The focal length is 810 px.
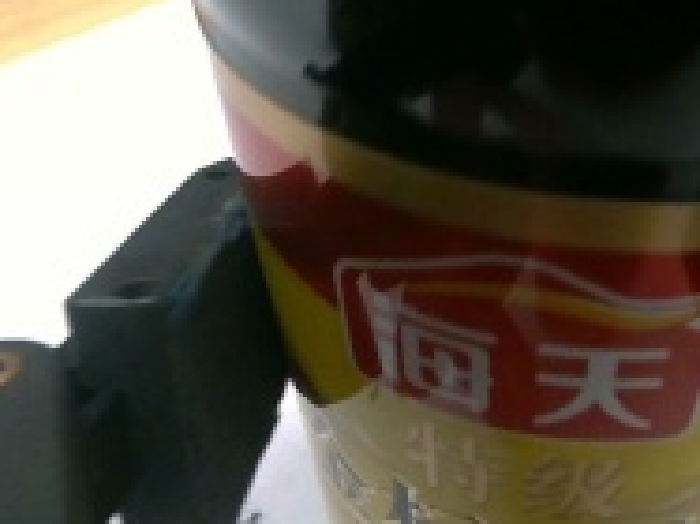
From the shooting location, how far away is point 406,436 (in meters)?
0.061

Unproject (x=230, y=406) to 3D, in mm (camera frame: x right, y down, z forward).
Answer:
(-11, 14, 83)

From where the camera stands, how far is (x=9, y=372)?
75 mm

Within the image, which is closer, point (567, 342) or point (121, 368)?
point (567, 342)

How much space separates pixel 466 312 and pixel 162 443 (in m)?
0.039

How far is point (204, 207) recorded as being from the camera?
9.2 cm

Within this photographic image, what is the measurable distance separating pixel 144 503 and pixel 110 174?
19.6cm

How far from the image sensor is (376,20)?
4.3 cm

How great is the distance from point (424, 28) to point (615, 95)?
0.034 feet

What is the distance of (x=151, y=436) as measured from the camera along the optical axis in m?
0.078

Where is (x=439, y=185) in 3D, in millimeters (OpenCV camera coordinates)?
(5, -4, 46)

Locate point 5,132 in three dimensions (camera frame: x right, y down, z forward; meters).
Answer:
(-0.106, -0.041, 0.283)

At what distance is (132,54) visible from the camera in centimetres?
31.5

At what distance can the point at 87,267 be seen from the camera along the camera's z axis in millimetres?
234

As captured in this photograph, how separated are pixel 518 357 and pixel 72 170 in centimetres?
23.7

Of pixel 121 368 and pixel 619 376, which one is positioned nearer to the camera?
pixel 619 376

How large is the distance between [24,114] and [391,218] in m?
0.268

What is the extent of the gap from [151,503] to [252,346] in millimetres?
18

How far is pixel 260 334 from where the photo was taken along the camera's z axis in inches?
3.51

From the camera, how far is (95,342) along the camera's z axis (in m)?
0.076

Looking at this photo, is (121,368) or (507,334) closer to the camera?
(507,334)
